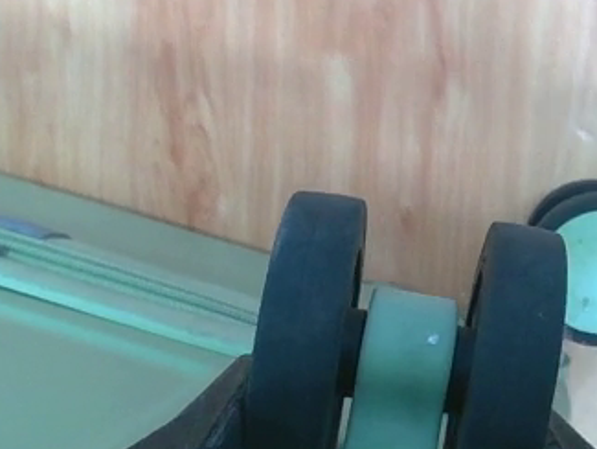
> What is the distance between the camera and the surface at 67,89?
It's roughly 402 mm from the lens.
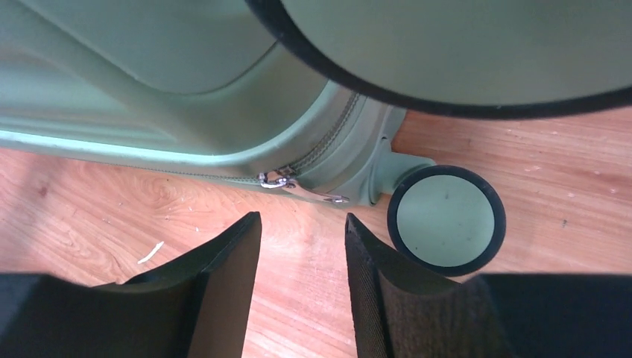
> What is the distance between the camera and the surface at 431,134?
It's roughly 220 mm from the lens.
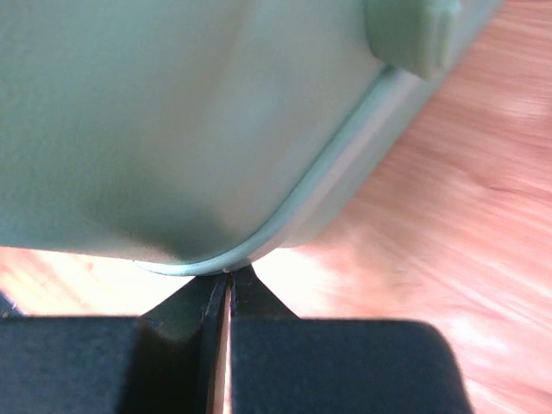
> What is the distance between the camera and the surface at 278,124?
It's roughly 101 mm from the lens.
